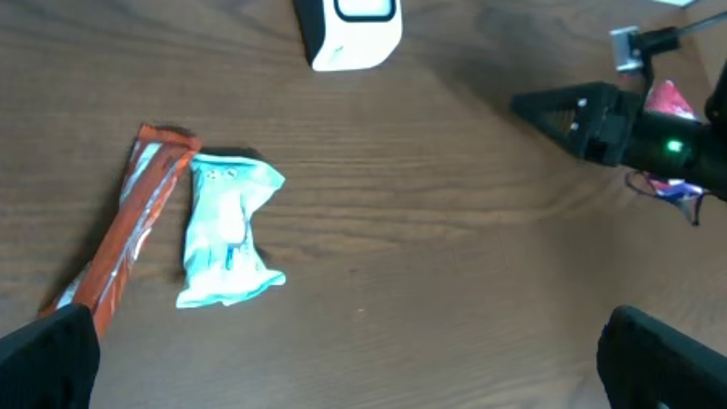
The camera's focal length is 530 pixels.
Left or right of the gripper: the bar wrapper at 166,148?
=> left
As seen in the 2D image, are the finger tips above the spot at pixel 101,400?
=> yes
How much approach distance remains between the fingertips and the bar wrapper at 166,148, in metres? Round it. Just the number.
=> 0.30
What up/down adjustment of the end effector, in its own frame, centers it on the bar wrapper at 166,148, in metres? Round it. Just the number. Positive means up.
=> -0.11
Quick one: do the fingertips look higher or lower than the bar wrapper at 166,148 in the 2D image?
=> lower
